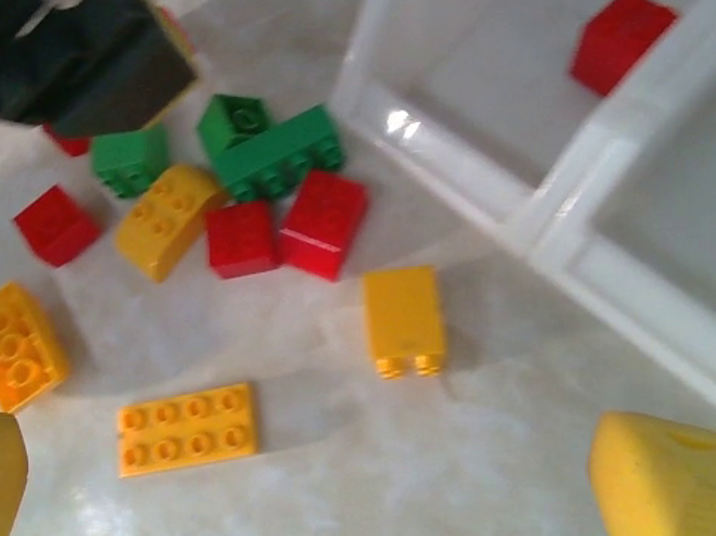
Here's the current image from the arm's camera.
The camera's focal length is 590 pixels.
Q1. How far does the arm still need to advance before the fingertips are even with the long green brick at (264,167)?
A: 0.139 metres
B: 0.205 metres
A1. B

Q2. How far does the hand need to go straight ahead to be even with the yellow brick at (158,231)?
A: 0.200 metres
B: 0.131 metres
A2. A

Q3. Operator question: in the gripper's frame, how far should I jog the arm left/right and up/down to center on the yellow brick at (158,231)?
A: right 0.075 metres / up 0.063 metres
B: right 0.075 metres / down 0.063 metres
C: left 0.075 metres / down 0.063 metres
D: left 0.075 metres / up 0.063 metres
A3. C

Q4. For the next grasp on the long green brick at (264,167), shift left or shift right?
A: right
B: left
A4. B

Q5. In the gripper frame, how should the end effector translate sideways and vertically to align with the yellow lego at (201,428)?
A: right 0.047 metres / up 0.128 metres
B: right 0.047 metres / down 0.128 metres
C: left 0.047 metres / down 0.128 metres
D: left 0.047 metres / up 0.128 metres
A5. C

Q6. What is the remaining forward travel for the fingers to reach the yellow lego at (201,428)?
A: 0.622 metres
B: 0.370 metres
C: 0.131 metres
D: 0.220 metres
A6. C

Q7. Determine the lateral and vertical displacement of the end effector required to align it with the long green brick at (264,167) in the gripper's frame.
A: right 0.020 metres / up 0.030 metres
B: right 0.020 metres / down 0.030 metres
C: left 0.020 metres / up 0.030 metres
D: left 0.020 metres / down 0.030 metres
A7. D

